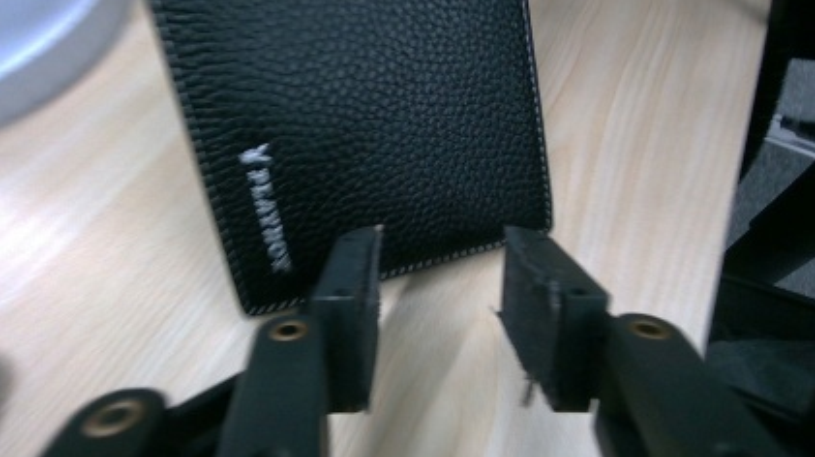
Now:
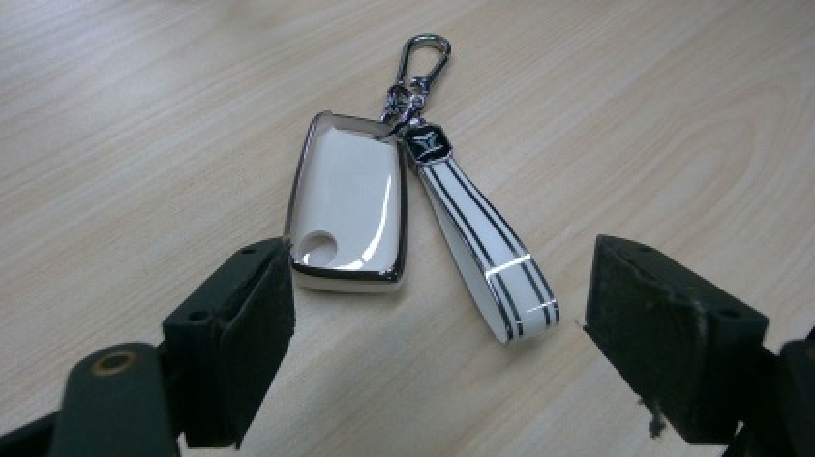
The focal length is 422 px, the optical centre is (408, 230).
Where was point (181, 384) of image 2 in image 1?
on the gripper
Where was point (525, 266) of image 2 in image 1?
out of view
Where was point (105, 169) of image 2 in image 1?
out of view
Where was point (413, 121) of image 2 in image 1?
out of view
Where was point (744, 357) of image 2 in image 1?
on the gripper
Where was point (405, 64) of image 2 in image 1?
out of view
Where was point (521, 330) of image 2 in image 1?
out of view
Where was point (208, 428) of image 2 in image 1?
on the gripper
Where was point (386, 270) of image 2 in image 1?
out of view
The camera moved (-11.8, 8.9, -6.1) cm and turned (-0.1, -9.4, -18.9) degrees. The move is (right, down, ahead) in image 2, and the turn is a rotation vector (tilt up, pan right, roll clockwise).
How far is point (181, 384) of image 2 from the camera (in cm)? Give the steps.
In image 1: it moves with the camera, so can't triangulate
Depth by eye ≈ 6.5 cm
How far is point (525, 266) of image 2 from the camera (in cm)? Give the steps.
In image 1: out of view, so can't triangulate
Depth by eye ≈ 12.9 cm
